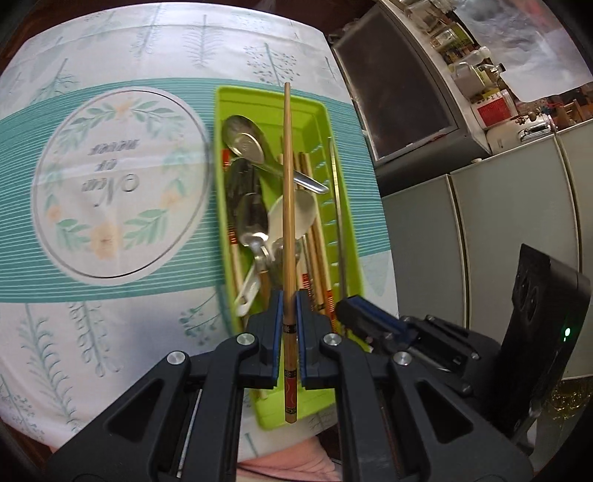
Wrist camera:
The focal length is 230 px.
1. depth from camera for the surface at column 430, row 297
0.517 metres.
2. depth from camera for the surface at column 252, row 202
0.178 metres.
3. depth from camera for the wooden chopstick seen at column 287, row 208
0.135 metres.
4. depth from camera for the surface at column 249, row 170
0.179 metres.
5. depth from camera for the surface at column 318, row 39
0.326 metres.
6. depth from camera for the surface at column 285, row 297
0.121 metres.
